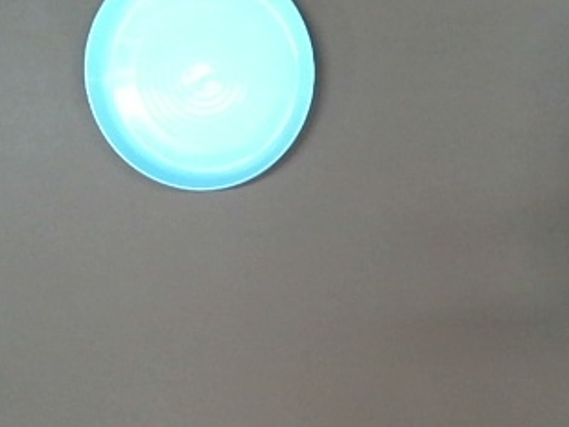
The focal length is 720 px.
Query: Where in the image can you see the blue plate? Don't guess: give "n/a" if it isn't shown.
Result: <199, 70>
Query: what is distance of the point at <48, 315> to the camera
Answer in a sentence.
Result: The point at <48, 315> sits 63.6 centimeters from the camera.
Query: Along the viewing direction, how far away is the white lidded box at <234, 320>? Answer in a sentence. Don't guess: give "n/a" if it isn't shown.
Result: n/a
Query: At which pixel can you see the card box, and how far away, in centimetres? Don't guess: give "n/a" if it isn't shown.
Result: n/a
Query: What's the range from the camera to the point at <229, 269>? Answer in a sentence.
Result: Measured from the camera, the point at <229, 269> is 61.8 centimeters away.
